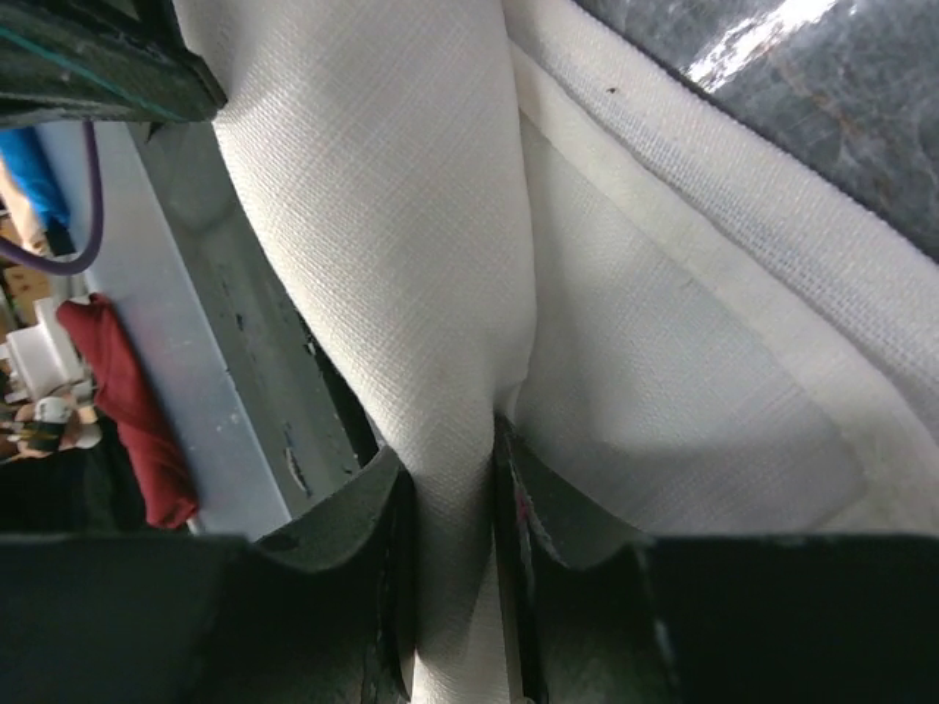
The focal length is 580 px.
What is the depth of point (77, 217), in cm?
57.3
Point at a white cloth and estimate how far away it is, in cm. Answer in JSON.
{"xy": [715, 370], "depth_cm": 10.2}
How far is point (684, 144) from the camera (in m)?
0.092
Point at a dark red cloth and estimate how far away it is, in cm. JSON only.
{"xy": [125, 396], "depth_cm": 54.8}
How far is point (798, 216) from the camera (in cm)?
8.3
